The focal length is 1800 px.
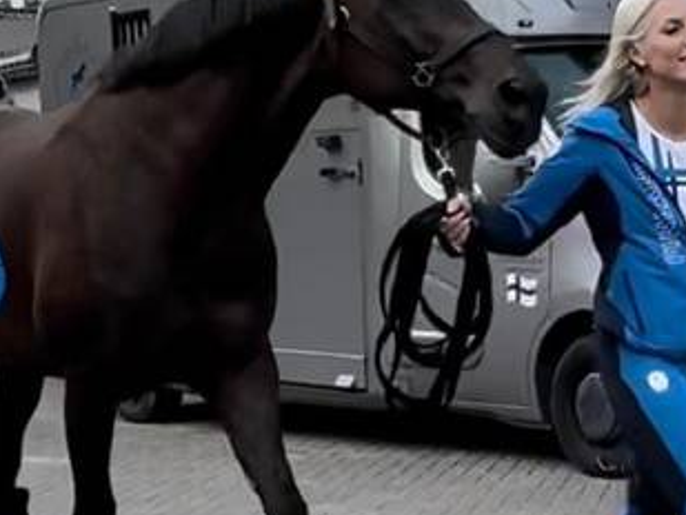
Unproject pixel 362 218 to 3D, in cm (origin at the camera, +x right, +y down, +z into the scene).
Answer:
(12, -24, 1108)

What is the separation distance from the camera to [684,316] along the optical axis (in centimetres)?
448

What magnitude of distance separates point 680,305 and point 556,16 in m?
5.73

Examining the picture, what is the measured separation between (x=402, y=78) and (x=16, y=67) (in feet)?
76.6

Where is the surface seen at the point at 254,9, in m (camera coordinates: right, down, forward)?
(-0.25, -0.69, 5.08)

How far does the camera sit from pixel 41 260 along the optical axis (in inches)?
215

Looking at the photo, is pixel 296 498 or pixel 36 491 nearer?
pixel 296 498

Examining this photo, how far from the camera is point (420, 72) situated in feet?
15.2

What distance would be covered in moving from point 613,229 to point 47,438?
8793mm

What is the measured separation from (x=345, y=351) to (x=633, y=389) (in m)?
6.73

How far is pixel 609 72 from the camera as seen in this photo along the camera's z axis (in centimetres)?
470

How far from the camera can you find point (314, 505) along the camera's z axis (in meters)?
9.27

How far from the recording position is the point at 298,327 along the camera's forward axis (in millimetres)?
11602

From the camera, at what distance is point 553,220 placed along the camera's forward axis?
464cm

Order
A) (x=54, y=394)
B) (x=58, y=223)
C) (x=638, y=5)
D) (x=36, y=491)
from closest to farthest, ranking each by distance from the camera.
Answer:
(x=638, y=5)
(x=58, y=223)
(x=36, y=491)
(x=54, y=394)

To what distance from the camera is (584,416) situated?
31.3ft

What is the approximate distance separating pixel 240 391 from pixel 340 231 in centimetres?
621

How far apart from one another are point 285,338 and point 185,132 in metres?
6.55

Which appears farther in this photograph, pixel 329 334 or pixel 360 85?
pixel 329 334

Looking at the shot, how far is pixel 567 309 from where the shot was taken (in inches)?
377

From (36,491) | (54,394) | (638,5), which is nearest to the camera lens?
(638,5)

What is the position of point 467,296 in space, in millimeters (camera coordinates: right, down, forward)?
(349, 109, 5031)
